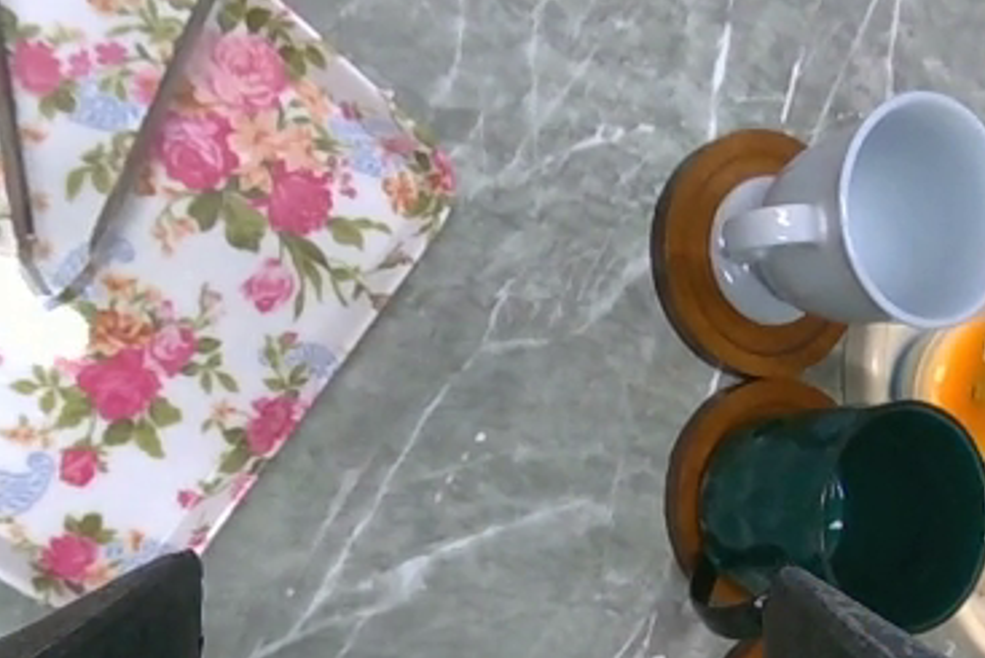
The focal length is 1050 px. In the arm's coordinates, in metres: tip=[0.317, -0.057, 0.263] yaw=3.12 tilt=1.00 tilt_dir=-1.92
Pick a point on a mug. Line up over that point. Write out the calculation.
Mug: at (887, 224)
Where the gripper would land: (198, 532)
Error right in the picture ≈ 0.259 m
Error up in the picture ≈ 0.127 m
Picture right, in the arm's axes = (cos(yaw), sin(yaw)) = (cos(3.12), sin(3.12)) = (-1.000, 0.022)
Picture up, in the arm's axes = (-sin(yaw), cos(yaw)) = (-0.022, -1.000)
Move = error right × picture right + error up × picture up = 0.259 × (-1.000, 0.022) + 0.127 × (-0.022, -1.000) = (-0.262, -0.121) m
Target = tip + move = (0.317, -0.057) + (-0.262, -0.121) = (0.055, -0.178) m
Length of the move = √((-0.262)² + (-0.121)²) = 0.289 m
Lined up to begin with (within 0.02 m)? 0.289 ≥ 0.02, so no
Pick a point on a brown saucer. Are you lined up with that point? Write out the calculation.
Brown saucer: at (715, 329)
Where the gripper would land: (198, 532)
Error right in the picture ≈ 0.213 m
Error up in the picture ≈ 0.088 m
Picture right, in the arm's axes = (cos(yaw), sin(yaw)) = (cos(3.12), sin(3.12)) = (-1.000, 0.022)
Picture up, in the arm's axes = (-sin(yaw), cos(yaw)) = (-0.022, -1.000)
Move = error right × picture right + error up × picture up = 0.213 × (-1.000, 0.022) + 0.088 × (-0.022, -1.000) = (-0.215, -0.083) m
Target = tip + move = (0.317, -0.057) + (-0.215, -0.083) = (0.102, -0.140) m
Length of the move = √((-0.215)² + (-0.083)²) = 0.230 m
Lined up (within 0.02 m)? 0.230 ≥ 0.02, so no
